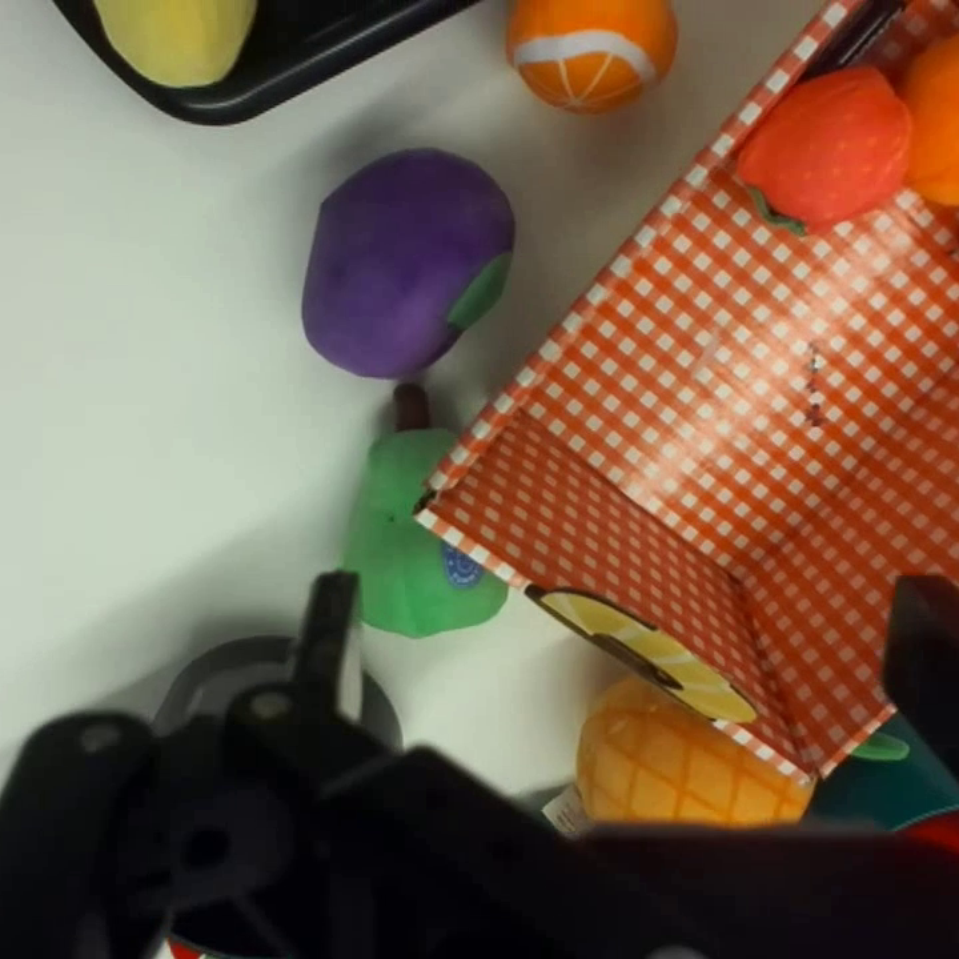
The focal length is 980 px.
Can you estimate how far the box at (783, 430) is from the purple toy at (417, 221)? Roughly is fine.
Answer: 179 millimetres
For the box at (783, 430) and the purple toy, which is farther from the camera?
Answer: The box
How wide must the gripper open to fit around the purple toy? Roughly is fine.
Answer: 67 millimetres
